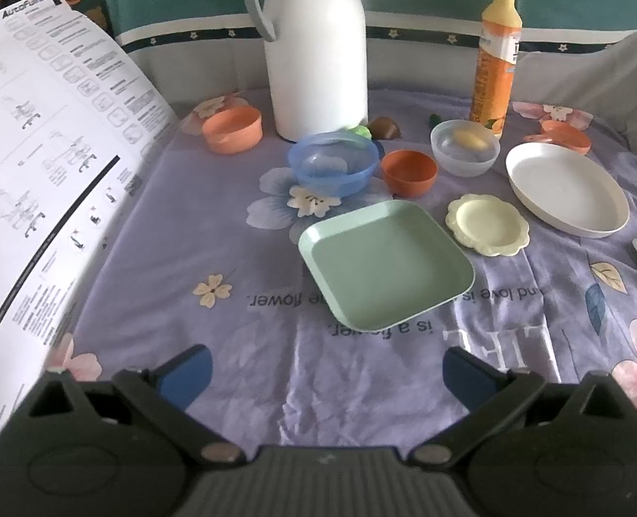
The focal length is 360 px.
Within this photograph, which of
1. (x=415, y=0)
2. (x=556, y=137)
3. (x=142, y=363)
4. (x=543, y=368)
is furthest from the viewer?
(x=556, y=137)

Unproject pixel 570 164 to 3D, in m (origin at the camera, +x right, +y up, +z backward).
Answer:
(0.376, 0.141, -0.428)

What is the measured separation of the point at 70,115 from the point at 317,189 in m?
0.424

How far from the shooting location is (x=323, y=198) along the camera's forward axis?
0.422m

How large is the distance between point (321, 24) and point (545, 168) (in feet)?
1.193

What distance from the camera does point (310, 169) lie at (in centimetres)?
43.8

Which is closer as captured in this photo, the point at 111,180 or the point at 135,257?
the point at 135,257

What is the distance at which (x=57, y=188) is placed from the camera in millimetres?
399

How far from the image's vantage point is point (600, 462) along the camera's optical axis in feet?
0.144

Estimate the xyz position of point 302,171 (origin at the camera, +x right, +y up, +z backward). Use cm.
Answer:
(-1.9, 10.5, -42.6)

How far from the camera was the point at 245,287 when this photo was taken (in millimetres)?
344

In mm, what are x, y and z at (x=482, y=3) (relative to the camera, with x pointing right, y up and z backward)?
(236, 371, -383)

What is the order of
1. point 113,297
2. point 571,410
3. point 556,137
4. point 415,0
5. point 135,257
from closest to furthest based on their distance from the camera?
1. point 571,410
2. point 113,297
3. point 135,257
4. point 415,0
5. point 556,137

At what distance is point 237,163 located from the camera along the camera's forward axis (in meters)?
0.489

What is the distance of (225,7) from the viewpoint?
0.501 meters

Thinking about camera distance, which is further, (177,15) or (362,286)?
(177,15)

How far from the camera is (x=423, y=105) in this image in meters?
0.552

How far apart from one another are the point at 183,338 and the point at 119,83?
52.7 cm

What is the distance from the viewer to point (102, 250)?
43.2cm

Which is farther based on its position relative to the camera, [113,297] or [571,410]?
[113,297]

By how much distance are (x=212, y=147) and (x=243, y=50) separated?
0.217m

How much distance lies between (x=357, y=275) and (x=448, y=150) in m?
0.249

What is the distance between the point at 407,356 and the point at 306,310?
0.098 m
